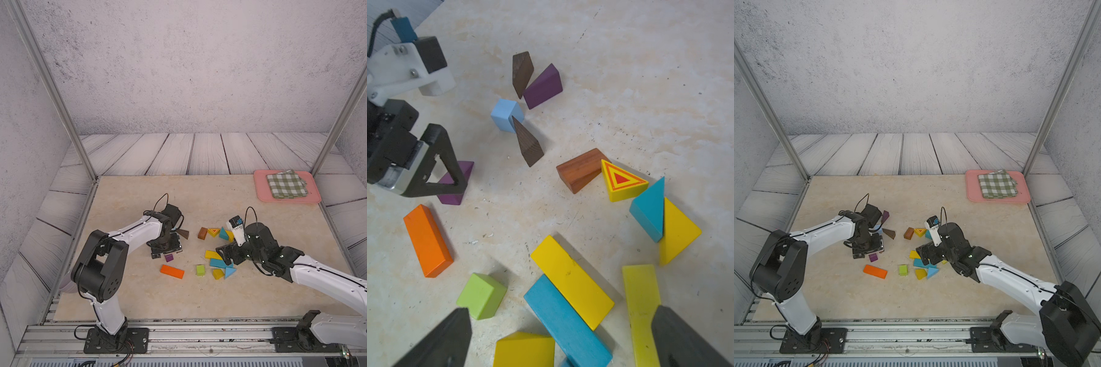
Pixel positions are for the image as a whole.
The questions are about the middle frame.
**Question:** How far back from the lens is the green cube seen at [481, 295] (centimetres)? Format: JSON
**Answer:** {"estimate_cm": 19.3}

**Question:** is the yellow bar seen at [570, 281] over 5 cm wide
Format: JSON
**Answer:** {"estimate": false}

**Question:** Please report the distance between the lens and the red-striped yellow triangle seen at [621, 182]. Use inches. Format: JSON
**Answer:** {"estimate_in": 8.2}

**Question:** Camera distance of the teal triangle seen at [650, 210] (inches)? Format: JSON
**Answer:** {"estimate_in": 7.6}

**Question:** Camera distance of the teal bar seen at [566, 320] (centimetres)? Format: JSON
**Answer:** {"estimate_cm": 18.6}

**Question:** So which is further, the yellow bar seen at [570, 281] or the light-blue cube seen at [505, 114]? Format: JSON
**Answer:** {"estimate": "light-blue cube"}

